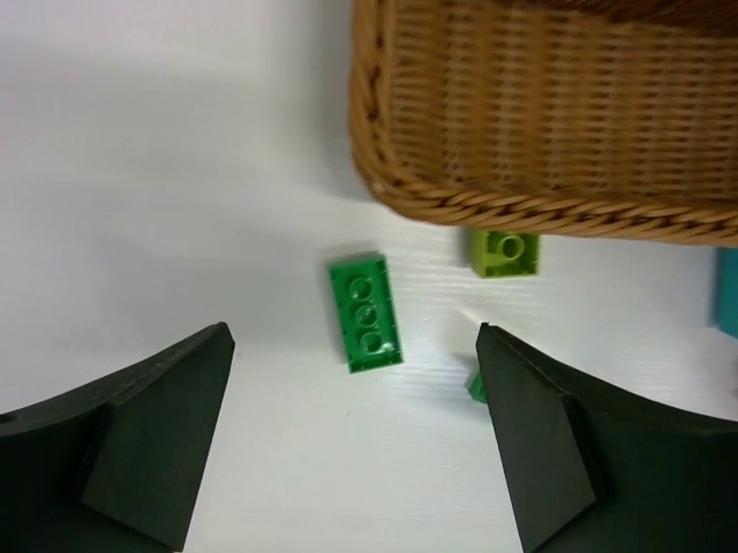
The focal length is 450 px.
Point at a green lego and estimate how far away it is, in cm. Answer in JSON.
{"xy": [360, 281], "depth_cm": 24.7}
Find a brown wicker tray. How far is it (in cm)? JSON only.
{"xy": [524, 120], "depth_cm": 23.1}
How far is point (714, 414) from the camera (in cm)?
30.8
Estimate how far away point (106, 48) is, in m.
0.210
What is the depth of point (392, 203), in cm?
18.3
